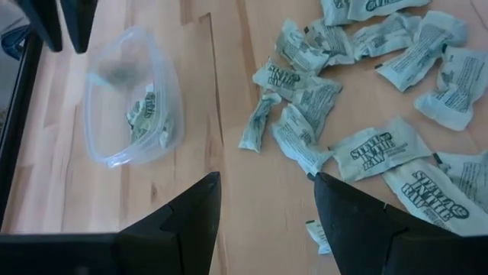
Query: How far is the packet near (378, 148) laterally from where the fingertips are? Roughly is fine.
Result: 8 centimeters right.
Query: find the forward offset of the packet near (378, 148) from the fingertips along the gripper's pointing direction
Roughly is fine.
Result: ~6 centimeters.
